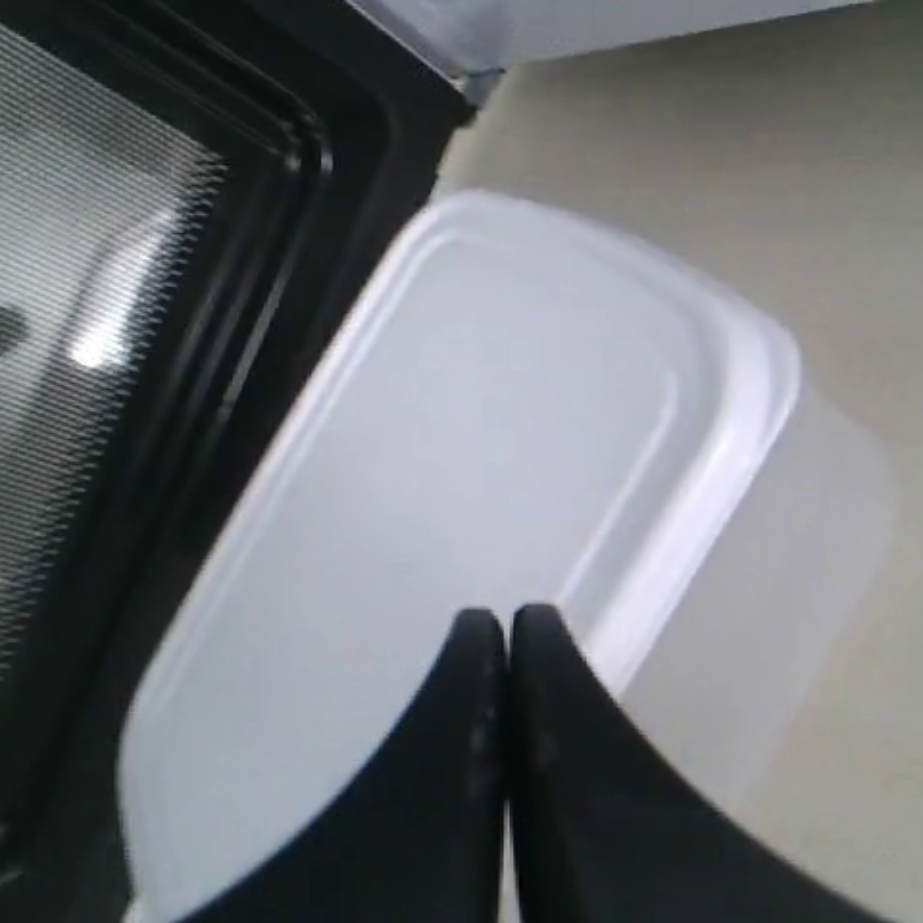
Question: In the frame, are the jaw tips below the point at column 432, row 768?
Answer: No.

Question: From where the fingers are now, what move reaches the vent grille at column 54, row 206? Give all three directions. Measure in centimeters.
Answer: Left: 13.4 cm, up: 3.2 cm, forward: 19.4 cm.

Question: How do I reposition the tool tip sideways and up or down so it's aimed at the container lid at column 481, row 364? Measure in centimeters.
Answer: Left: 0.4 cm, up: 0.6 cm.

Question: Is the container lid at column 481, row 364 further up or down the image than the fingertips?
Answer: Up.

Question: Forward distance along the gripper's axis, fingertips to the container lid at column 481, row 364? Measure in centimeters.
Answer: Around 11.5 cm.

